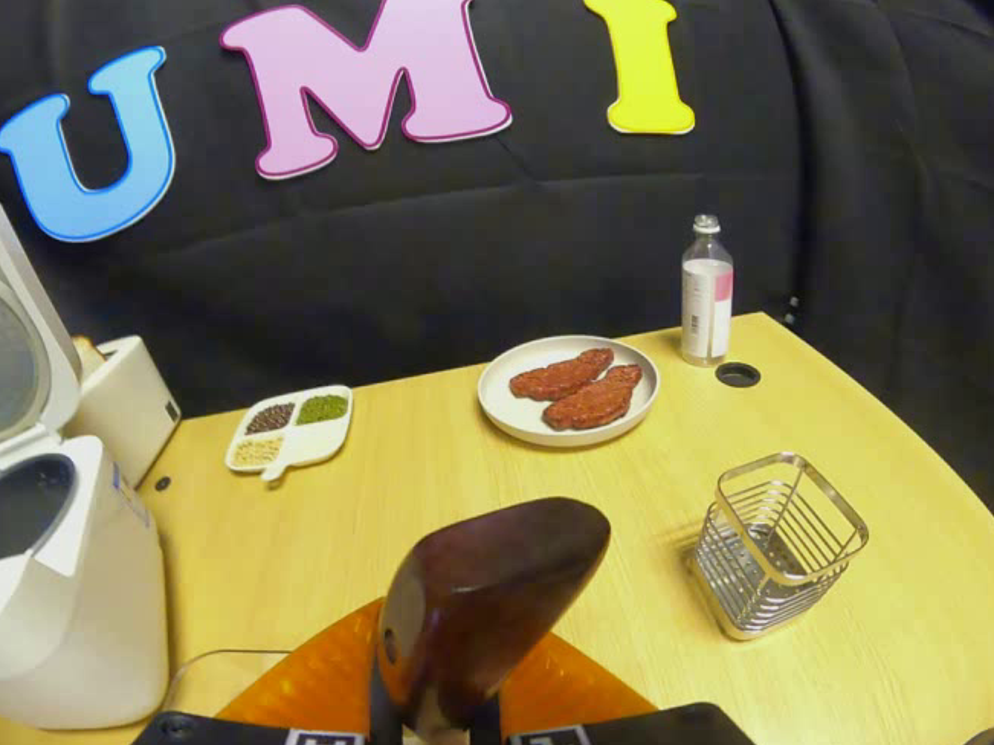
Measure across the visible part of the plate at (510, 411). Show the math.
Actual span ≈ 20.3 cm
Edge pixels: (478, 390), (655, 390)
Span in the image = 655 - 478 = 177 px
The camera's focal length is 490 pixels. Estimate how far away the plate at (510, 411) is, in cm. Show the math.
Depth = focal length × actual span / span in the image = 490 × 20.3 / 177 = 56.2 cm
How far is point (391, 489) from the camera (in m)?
0.470
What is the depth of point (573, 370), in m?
0.556
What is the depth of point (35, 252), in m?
0.565
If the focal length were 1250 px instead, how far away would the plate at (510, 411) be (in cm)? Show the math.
Depth = focal length × actual span / span in the image = 1250 × 20.3 / 177 = 143.4 cm
